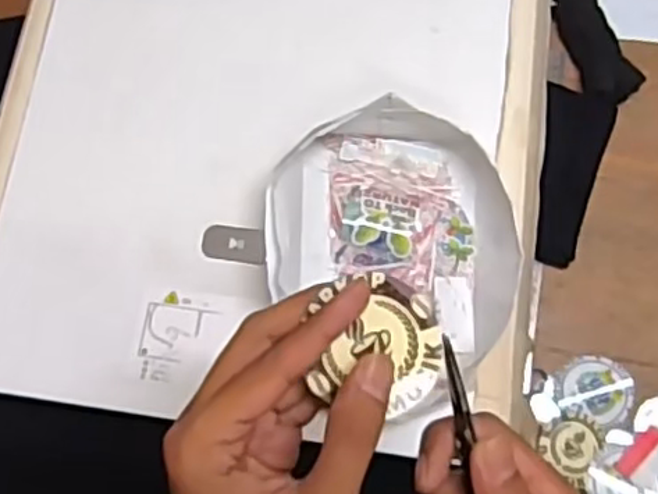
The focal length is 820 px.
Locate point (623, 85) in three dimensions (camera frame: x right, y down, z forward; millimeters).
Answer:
(273, -150, 748)

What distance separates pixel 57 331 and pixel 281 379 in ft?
0.950

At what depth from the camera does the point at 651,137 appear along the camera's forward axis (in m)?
0.754

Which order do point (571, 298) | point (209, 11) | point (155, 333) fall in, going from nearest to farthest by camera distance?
point (155, 333) < point (209, 11) < point (571, 298)

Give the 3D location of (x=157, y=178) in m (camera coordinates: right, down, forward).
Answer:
(-0.124, -0.050, 0.587)

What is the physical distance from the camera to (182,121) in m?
0.593

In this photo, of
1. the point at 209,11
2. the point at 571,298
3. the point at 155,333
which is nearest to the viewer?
the point at 155,333

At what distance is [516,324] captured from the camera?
569 mm

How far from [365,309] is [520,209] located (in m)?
0.275

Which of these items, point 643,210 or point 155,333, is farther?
point 643,210

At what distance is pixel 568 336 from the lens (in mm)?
723

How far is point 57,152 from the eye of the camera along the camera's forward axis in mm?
590

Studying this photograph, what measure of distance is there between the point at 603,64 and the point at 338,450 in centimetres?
56.1

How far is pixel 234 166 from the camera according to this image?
0.584 m

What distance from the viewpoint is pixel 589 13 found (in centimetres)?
77.3

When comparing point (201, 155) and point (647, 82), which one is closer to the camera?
point (201, 155)

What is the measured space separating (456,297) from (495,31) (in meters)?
0.205

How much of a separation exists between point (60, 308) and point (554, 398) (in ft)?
1.335

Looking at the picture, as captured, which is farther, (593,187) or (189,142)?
(593,187)

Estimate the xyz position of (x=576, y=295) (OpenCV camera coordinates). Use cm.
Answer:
(21.6, 4.0, 72.9)

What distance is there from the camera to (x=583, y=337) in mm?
722

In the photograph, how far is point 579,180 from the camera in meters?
0.747

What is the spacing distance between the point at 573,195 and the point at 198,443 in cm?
51.7
